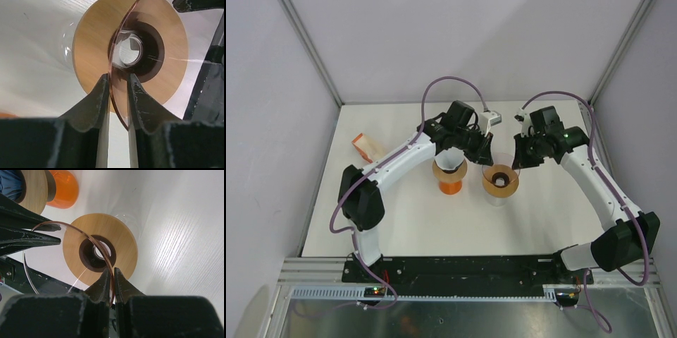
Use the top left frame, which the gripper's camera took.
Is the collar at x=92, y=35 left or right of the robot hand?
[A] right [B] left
[B]

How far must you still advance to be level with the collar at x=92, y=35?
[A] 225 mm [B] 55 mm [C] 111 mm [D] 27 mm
[B]

